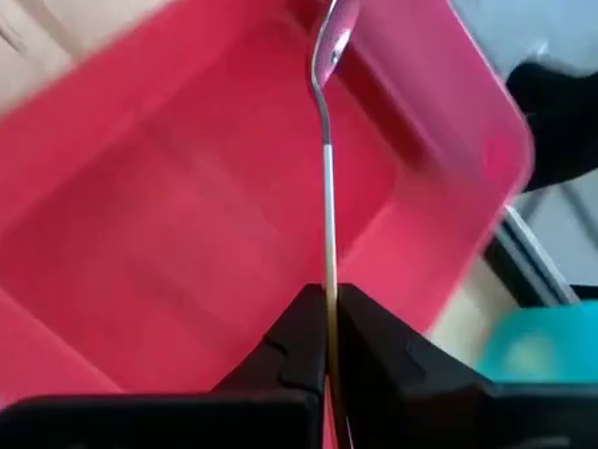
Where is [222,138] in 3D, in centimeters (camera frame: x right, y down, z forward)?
(-3.3, -3.6, 18.1)

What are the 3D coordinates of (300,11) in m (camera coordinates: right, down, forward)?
(0.001, -0.099, 0.199)

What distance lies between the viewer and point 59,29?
0.519 ft

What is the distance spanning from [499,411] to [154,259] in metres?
0.15

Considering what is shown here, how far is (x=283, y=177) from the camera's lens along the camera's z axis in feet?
0.64

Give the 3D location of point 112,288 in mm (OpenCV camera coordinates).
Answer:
(-70, 24, 157)

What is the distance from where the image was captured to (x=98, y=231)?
156 millimetres

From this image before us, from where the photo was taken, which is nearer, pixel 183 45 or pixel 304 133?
pixel 183 45

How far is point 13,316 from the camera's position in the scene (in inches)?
5.57

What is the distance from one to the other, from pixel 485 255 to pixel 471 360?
0.200ft

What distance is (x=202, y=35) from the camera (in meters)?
0.17

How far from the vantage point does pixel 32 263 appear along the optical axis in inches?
5.73

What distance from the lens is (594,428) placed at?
1.36 inches

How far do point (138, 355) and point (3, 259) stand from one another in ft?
0.19

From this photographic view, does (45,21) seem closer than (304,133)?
Yes

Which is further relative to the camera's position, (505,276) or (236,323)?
(505,276)

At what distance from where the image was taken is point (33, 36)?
15.4 cm

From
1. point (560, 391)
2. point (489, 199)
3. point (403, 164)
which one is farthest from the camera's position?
point (403, 164)

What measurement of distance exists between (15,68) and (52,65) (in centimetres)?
1.2

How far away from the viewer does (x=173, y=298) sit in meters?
0.17

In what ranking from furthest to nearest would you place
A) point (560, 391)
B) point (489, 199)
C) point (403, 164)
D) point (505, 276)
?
point (505, 276)
point (403, 164)
point (489, 199)
point (560, 391)

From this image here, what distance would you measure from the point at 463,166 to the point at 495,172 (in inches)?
0.65

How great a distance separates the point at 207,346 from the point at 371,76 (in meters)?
0.14
